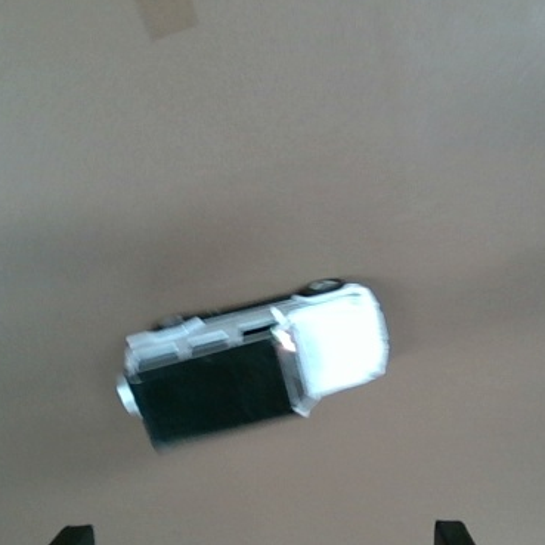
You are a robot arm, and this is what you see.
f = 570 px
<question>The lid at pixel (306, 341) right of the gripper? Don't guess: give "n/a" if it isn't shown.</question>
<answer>n/a</answer>
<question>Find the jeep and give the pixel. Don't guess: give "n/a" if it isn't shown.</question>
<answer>(256, 372)</answer>
